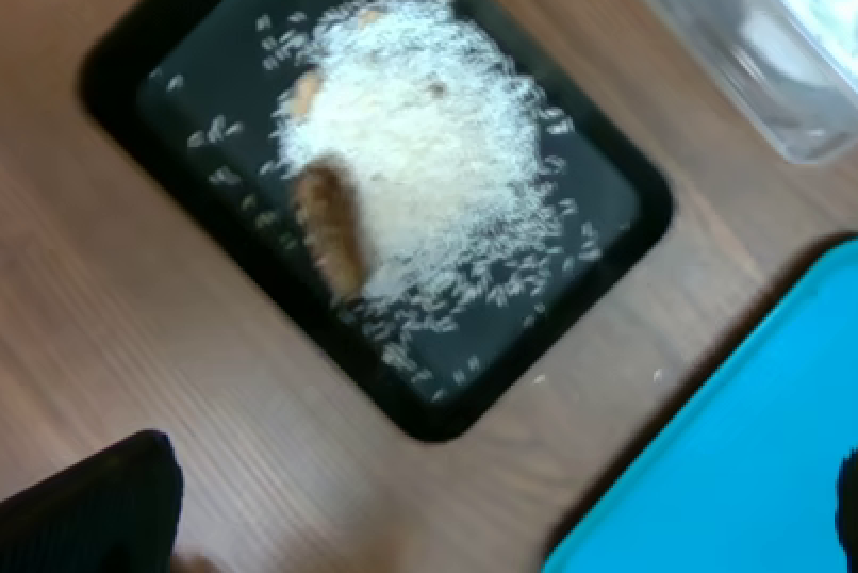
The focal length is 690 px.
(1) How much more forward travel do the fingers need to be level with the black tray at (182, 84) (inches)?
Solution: 11.9
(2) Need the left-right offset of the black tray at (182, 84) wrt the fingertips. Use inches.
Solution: 7.2 left
